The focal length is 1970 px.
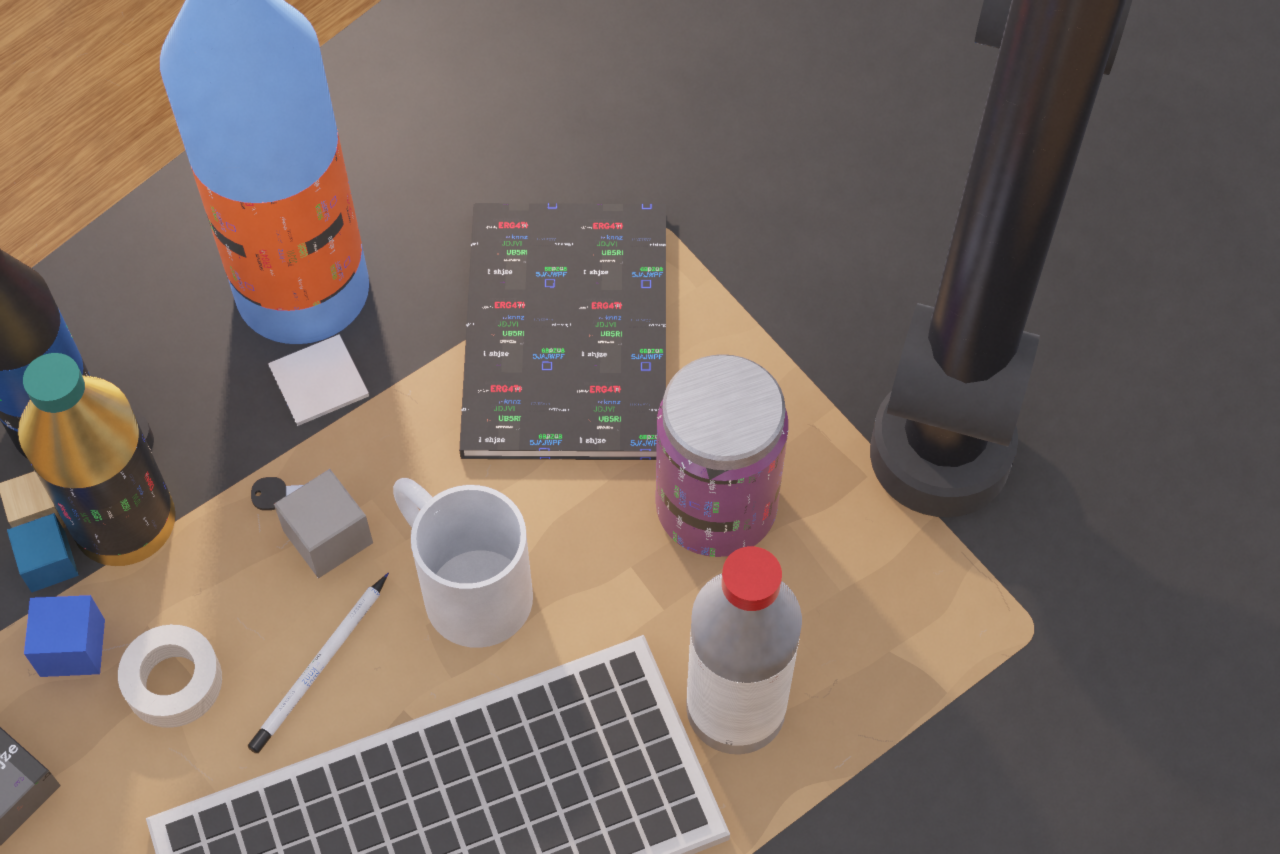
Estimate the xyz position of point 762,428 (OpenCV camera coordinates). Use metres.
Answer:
(0.068, 0.001, 1.096)

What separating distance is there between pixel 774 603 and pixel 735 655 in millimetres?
37

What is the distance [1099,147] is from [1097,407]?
0.679ft

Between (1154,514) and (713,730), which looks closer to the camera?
(713,730)

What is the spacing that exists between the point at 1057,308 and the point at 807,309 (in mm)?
163

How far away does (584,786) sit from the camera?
3.643 feet

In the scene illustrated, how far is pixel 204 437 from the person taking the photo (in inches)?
48.68

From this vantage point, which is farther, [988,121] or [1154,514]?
[1154,514]

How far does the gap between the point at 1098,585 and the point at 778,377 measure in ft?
0.781

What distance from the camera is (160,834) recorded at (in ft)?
3.597

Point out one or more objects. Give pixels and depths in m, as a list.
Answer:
- cube (26, 500): 1.183 m
- bottle (94, 463): 1.088 m

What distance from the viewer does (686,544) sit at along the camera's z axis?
1.186m

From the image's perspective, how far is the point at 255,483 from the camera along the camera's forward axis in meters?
1.217

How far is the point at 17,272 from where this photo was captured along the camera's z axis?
1.097 metres

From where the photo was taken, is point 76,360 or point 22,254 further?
point 22,254

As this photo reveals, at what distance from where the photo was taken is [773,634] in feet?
3.322

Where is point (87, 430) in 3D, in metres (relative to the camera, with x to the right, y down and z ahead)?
(-0.303, 0.002, 1.078)

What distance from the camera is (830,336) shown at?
4.179 feet
